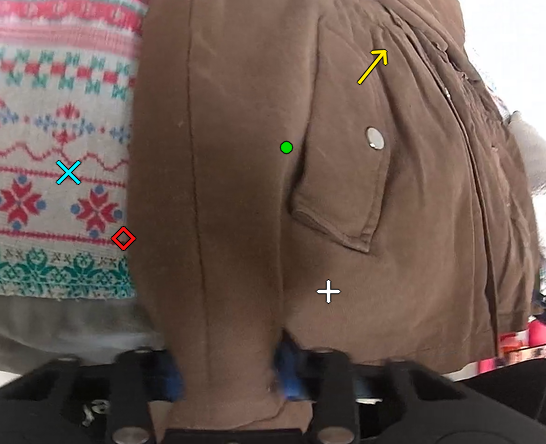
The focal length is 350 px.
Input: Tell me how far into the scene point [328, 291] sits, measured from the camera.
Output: 15.5cm.
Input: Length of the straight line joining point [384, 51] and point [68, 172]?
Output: 21.6cm.
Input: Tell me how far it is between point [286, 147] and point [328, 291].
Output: 6.6cm.
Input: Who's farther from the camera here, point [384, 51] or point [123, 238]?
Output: Point [384, 51].
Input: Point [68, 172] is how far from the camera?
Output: 10.5cm.
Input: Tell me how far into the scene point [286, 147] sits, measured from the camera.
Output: 14.5cm.
